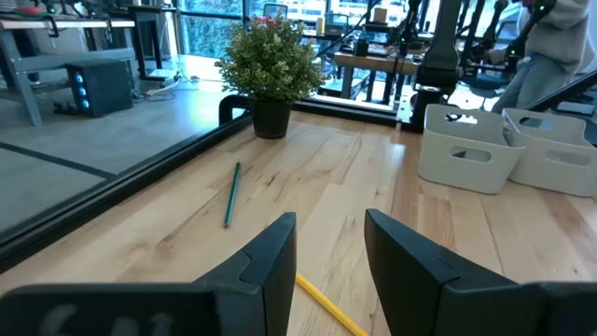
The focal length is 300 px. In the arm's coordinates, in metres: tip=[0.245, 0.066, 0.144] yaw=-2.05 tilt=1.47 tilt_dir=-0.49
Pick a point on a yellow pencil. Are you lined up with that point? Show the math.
Yellow pencil: pixel (310, 288)
Where the gripper would land if lowered straight down: below the image
Offset right in the image ≈ 0.010 m
Offset up in the image ≈ 0.116 m
Image right, in the arm's axes = (cos(yaw), sin(yaw)) = (cos(-2.05), sin(-2.05)) = (-0.461, -0.887)
Image up, in the arm's axes = (-sin(yaw), cos(yaw)) = (0.887, -0.461)
Move = offset right × image right + offset up × image up = 0.010 × (-0.461, -0.887) + 0.116 × (0.887, -0.461) = (0.098, -0.062) m
Target = tip + move = (0.245, 0.066) + (0.098, -0.062) = (0.343, 0.004) m
Distance to move = √(0.098² + (-0.062)²) = 0.116 m
Lined up (within 0.02 m)? 0.116 ≥ 0.02, so no
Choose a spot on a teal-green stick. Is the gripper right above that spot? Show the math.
Teal-green stick: pixel (237, 168)
Where the gripper would land if lowered straight down: below the image
Offset right in the image ≈ -0.102 m
Offset up in the image ≈ 0.344 m
Image right, in the arm's axes = (cos(yaw), sin(yaw)) = (cos(-2.05), sin(-2.05)) = (-0.461, -0.887)
Image up, in the arm's axes = (-sin(yaw), cos(yaw)) = (0.887, -0.461)
Move = offset right × image right + offset up × image up = -0.102 × (-0.461, -0.887) + 0.344 × (0.887, -0.461) = (0.352, -0.068) m
Target = tip + move = (0.245, 0.066) + (0.352, -0.068) = (0.597, -0.002) m
Distance to move = √(0.352² + (-0.068)²) = 0.359 m
Lined up (within 0.02 m)? 0.359 ≥ 0.02, so no
